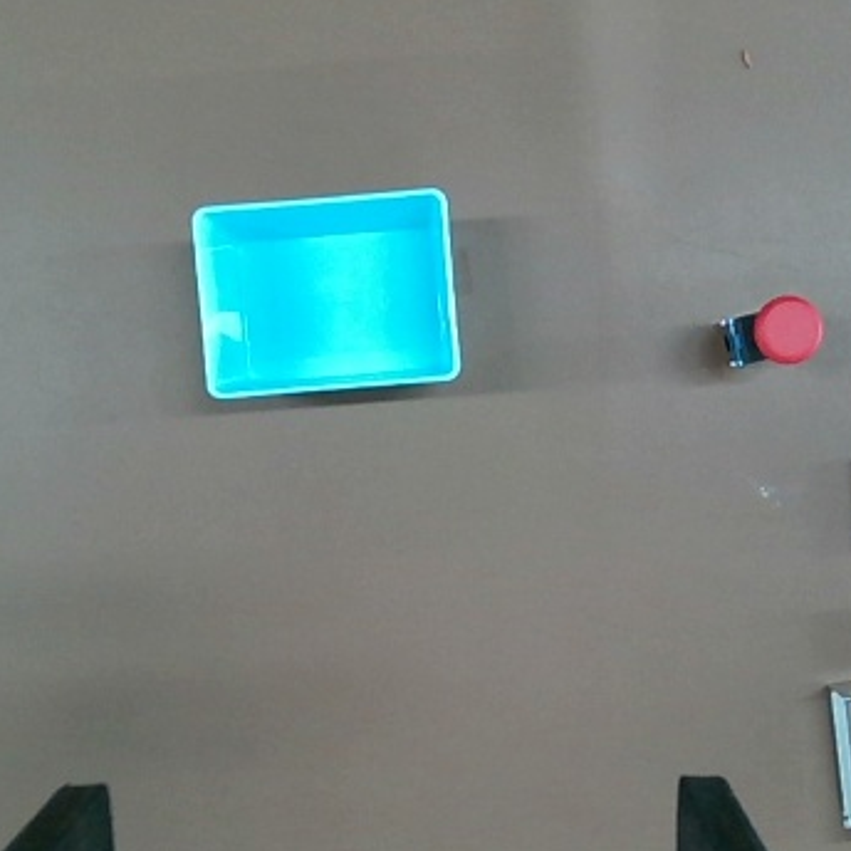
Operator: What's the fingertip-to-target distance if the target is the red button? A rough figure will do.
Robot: 432 mm
